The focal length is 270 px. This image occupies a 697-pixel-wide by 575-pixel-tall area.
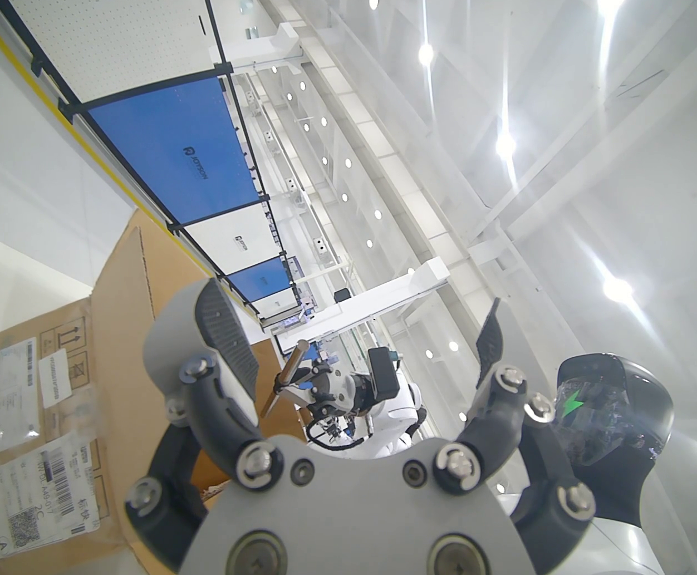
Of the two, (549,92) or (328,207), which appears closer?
(549,92)

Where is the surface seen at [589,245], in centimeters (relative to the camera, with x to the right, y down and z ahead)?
(380.0, -65.9, 389.8)

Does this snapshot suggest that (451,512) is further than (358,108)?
No

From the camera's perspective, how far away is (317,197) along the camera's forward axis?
890.8 centimetres

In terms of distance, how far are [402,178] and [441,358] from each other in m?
4.86

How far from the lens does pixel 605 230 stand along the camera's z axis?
3.65m

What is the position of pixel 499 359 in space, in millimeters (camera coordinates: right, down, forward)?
(51, 25, 88)

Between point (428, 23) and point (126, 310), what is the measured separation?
22.726 feet

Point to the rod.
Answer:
[284, 375]

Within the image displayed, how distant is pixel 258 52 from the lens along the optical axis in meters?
7.17

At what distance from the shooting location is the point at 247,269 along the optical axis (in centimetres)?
428.5

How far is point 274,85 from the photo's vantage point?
879.5 cm

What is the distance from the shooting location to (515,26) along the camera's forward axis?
11.698ft

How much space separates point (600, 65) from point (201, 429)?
5.28m

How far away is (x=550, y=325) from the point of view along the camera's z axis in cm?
468.0

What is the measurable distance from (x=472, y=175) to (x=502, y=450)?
618.2 centimetres

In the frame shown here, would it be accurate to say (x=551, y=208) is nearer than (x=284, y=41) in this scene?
Yes

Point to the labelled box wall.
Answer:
(61, 337)

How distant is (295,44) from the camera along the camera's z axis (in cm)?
730.1
